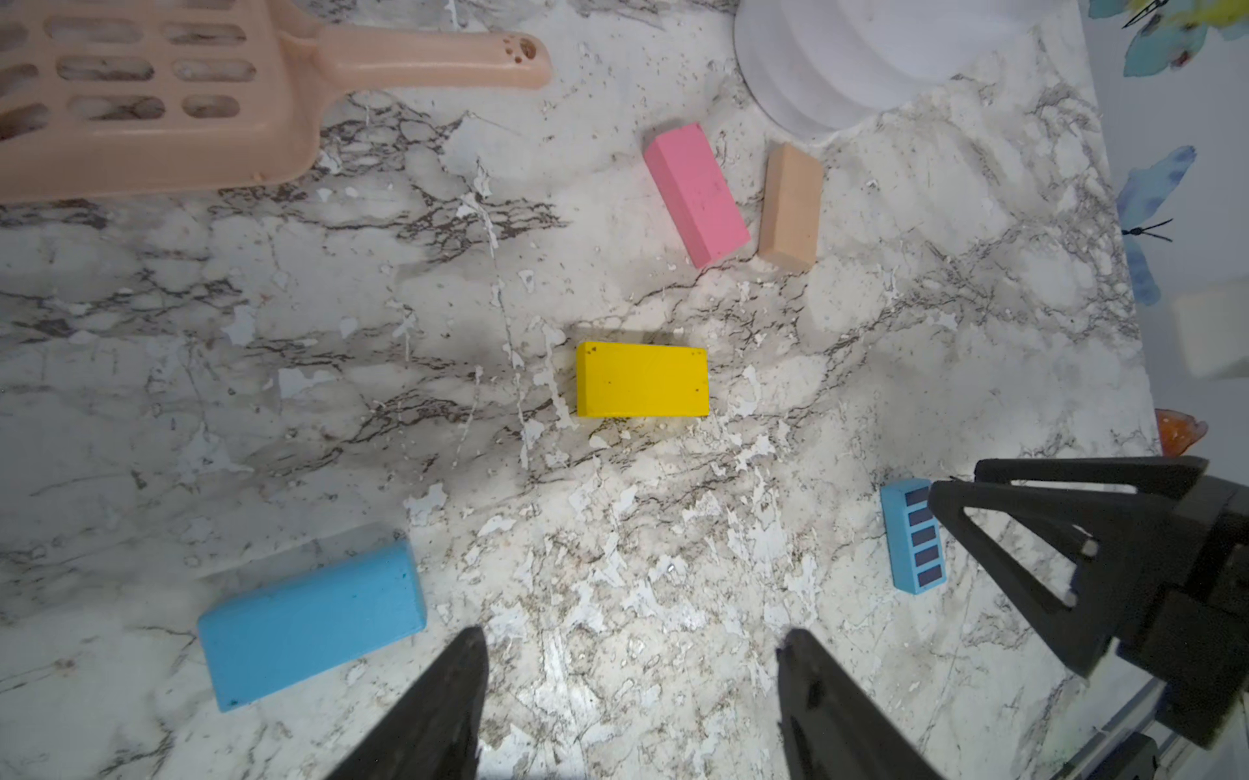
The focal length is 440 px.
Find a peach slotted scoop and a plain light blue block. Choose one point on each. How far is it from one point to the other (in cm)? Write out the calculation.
Peach slotted scoop: pixel (158, 95), depth ~ 13.1 cm
Plain light blue block: pixel (306, 624), depth ~ 14.2 cm
Gap across the image ~ 15.8 cm
Depth gap = 14.2 - 13.1 = 1.1 cm
Distance = sqrt(gap across the image**2 + depth gap**2) = sqrt(15.8**2 + 1.1**2) = 15.8 cm
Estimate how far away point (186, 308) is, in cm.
14.8
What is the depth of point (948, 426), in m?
0.299
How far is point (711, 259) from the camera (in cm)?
21.6
